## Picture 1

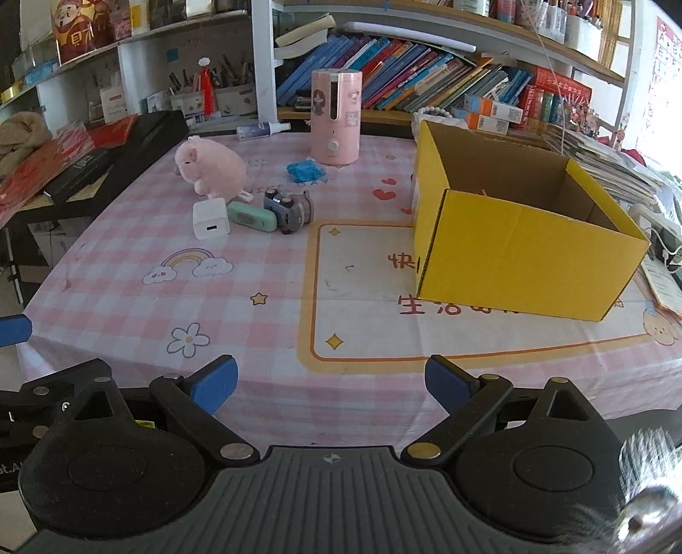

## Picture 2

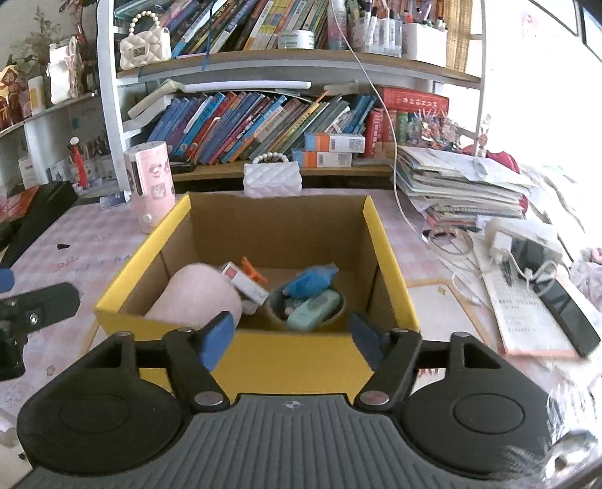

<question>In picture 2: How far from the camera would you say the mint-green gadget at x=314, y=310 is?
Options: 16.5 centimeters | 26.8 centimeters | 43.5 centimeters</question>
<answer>26.8 centimeters</answer>
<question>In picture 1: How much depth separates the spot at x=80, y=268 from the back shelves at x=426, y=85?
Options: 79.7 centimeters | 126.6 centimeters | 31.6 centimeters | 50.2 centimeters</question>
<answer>31.6 centimeters</answer>
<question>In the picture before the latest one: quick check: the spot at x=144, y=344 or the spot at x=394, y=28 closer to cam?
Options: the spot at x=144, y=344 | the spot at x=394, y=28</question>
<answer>the spot at x=144, y=344</answer>
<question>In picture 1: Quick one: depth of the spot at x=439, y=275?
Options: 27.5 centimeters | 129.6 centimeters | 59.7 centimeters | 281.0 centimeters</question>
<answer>27.5 centimeters</answer>
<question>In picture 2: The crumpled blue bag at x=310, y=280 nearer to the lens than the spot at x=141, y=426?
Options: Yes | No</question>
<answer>No</answer>
